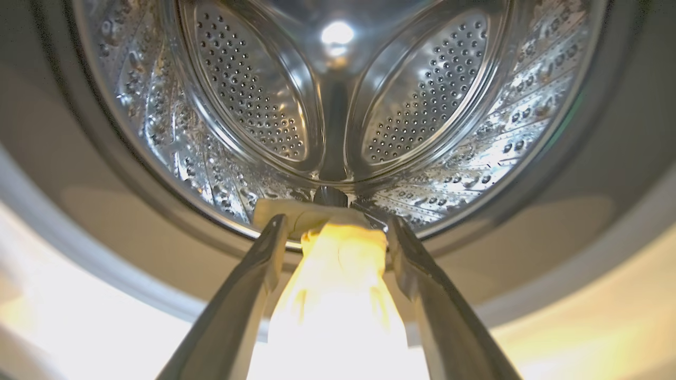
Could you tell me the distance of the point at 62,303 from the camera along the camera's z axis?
186 mm

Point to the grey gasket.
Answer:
(132, 211)

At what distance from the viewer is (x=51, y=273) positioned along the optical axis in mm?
170

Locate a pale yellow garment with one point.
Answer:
(338, 275)
